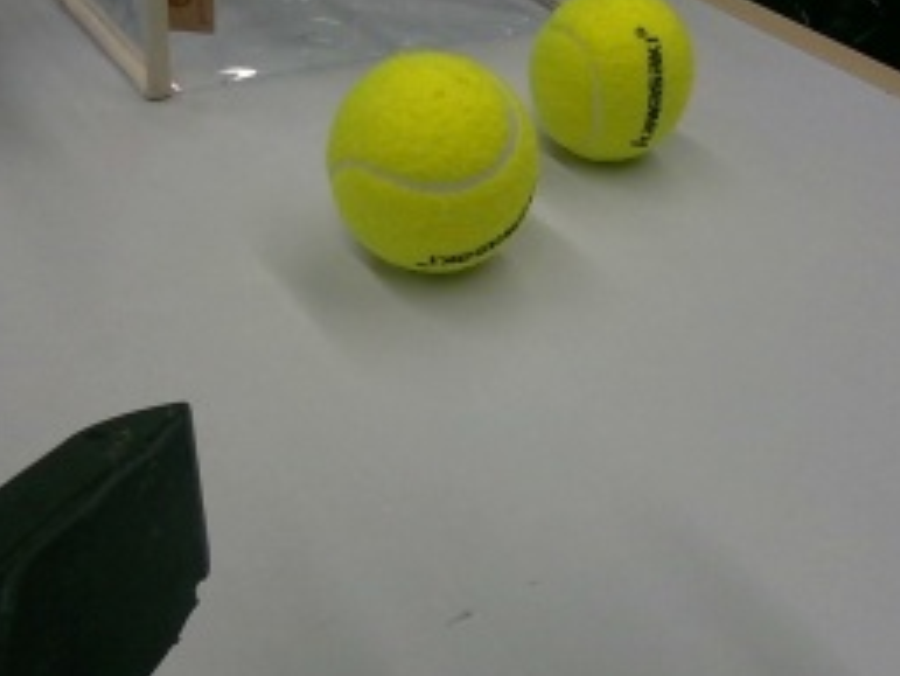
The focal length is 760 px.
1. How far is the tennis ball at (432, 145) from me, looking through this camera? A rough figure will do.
I'd estimate 21 centimetres.
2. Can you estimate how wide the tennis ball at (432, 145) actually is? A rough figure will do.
I'd put it at 6 centimetres.
